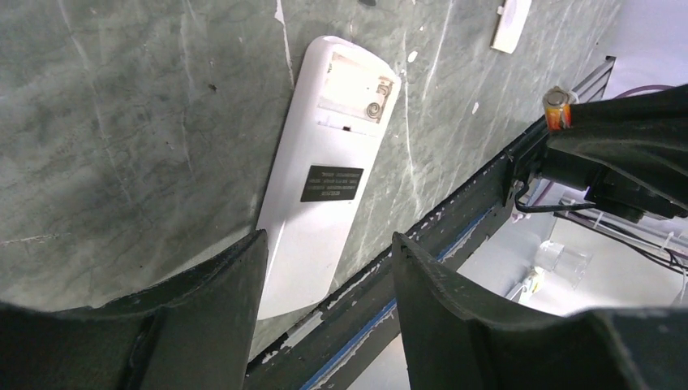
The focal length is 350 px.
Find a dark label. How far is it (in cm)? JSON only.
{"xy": [333, 182], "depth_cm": 16.3}
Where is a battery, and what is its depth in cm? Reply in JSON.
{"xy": [557, 99], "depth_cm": 15.5}
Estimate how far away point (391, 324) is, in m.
0.32
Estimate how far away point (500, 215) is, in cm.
43.6
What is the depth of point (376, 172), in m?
0.22
